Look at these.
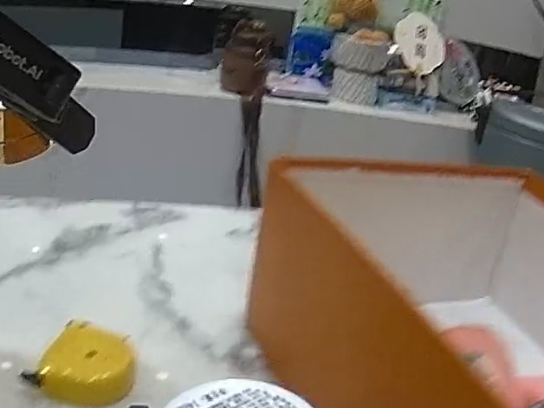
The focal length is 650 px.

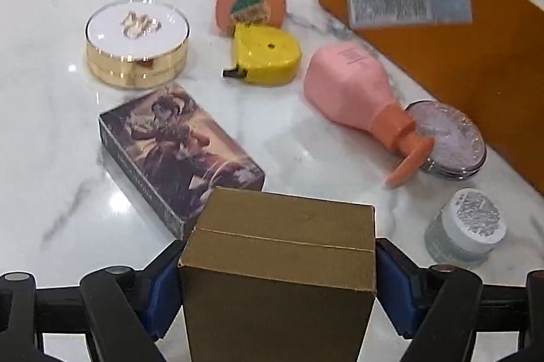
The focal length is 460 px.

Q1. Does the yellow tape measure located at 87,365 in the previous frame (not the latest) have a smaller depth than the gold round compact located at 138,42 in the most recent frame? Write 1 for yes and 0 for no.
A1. 0

